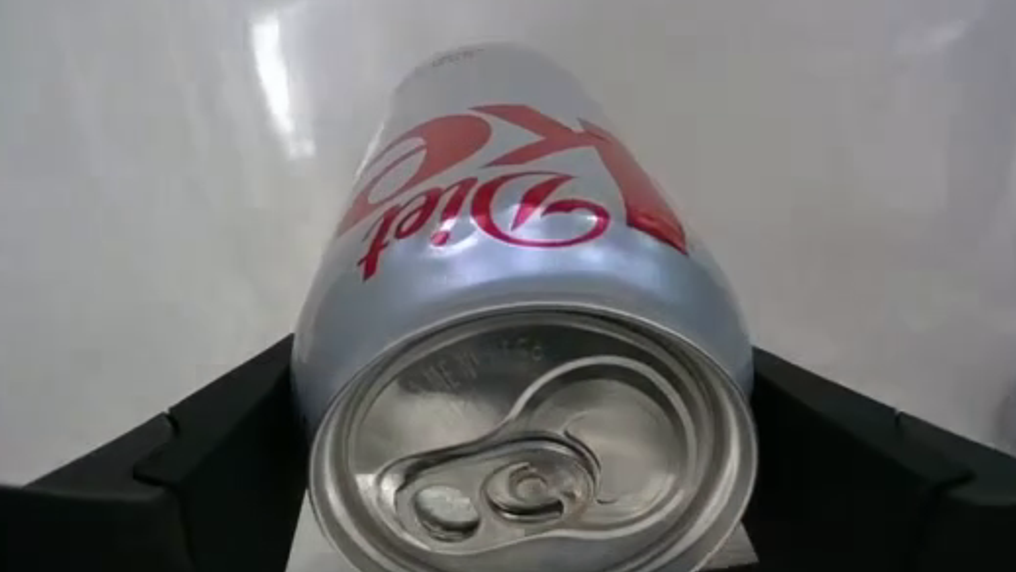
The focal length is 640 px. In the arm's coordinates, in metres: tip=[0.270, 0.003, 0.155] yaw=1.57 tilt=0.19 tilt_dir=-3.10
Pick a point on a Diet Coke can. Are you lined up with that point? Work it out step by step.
Diet Coke can: at (517, 365)
Spot straight below the gripper: (510, 363)
Offset right in the picture ≈ -0.001 m
Offset up in the picture ≈ 0.009 m
Picture right, in the arm's axes = (cos(yaw), sin(yaw)) = (cos(1.57), sin(1.57)) = (0.001, 1.000)
Picture up, in the arm's axes = (-sin(yaw), cos(yaw)) = (-1.000, 0.001)
Move = offset right · picture right + offset up · picture up = -0.001 · (0.001, 1.000) + 0.009 · (-1.000, 0.001) = (-0.009, -0.001) m
New position = tip + move = (0.270, 0.003) + (-0.009, -0.001) = (0.261, 0.002) m
Length of the move = √((-0.009)² + (-0.001)²) = 0.009 m
Lined up (within 0.02 m)? 0.009 < 0.02, so yes
